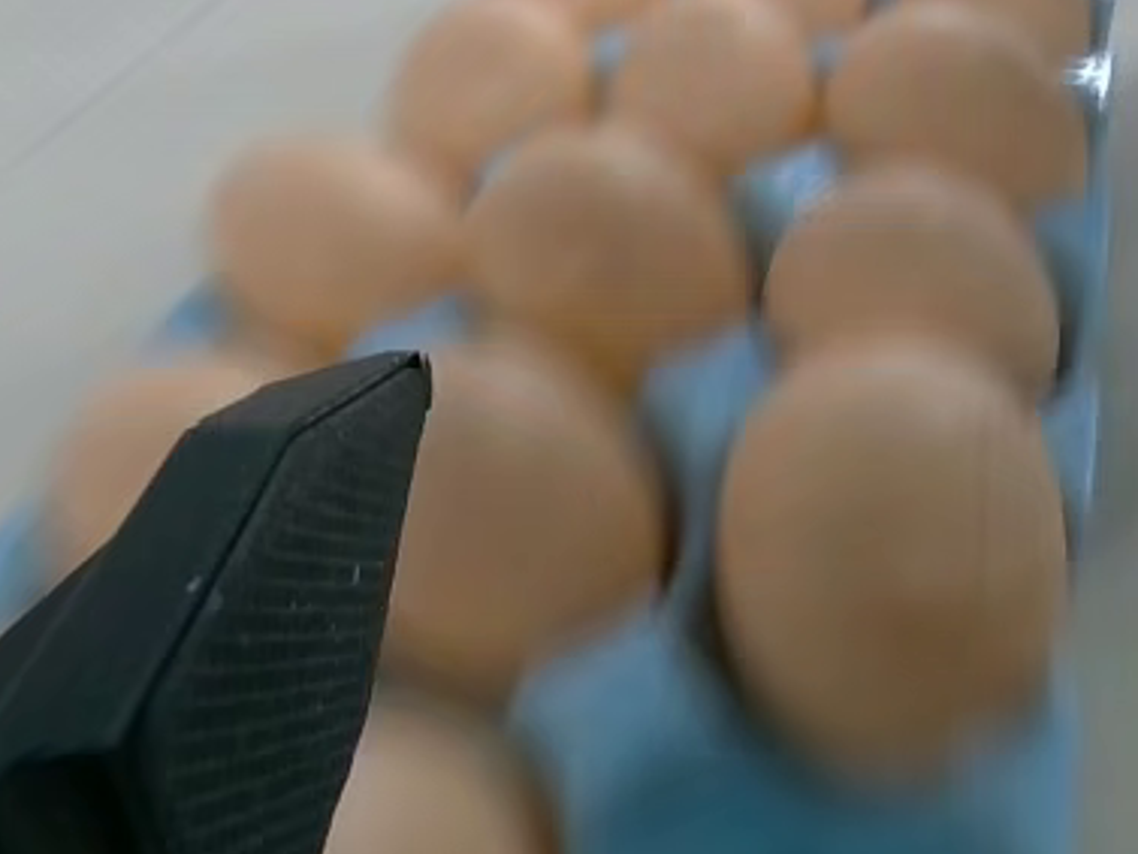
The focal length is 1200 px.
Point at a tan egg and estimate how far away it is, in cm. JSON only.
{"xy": [888, 499], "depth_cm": 12.6}
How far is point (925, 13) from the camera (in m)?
0.205
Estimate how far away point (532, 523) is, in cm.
13.8
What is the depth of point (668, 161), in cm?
18.3
